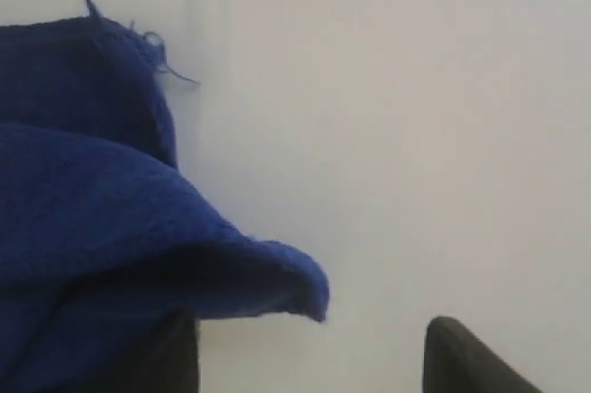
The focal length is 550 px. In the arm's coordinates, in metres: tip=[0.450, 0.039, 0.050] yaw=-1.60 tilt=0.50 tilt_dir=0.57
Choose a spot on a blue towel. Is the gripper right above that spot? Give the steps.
Blue towel: pixel (49, 301)
Going straight down, the gripper lands at: (349, 325)
Error right in the picture ≈ -0.079 m
Error up in the picture ≈ 0.006 m
Picture right, in the arm's axes = (cos(yaw), sin(yaw)) = (cos(-1.60), sin(-1.60)) = (-0.029, -1.000)
Picture up, in the arm's axes = (-sin(yaw), cos(yaw)) = (1.000, -0.029)
Move = error right × picture right + error up × picture up = -0.079 × (-0.029, -1.000) + 0.006 × (1.000, -0.029) = (0.008, 0.079) m
New position = tip + move = (0.450, 0.039) + (0.008, 0.079) = (0.458, 0.118) m
Distance to move = √(0.008² + 0.079²) = 0.079 m
Lined up (within 0.02 m)? 0.079 ≥ 0.02, so no
